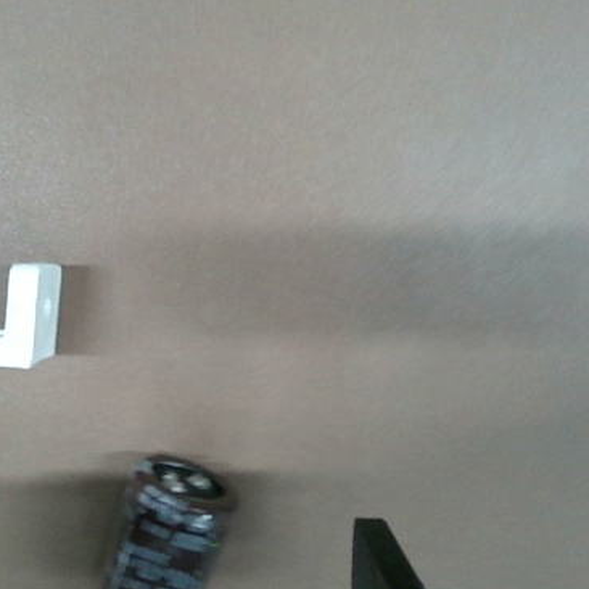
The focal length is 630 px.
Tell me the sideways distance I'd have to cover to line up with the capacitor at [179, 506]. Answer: That's 0.3cm right.
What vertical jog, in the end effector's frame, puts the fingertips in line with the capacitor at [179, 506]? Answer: 1.6cm up.
